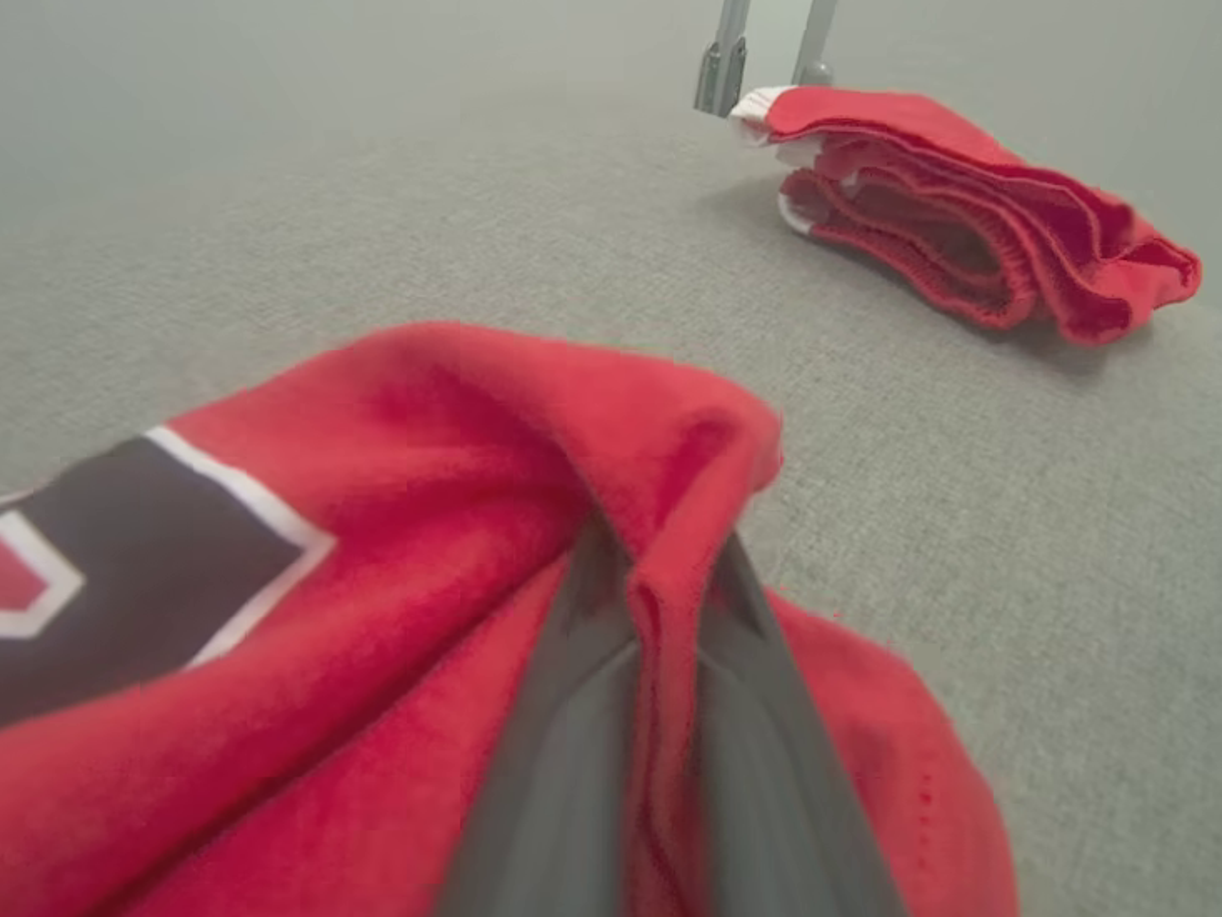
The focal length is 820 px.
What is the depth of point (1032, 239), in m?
0.270
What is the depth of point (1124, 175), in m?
0.917
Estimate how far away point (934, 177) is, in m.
0.277
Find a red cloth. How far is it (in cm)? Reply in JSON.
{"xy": [987, 227], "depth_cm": 27.5}
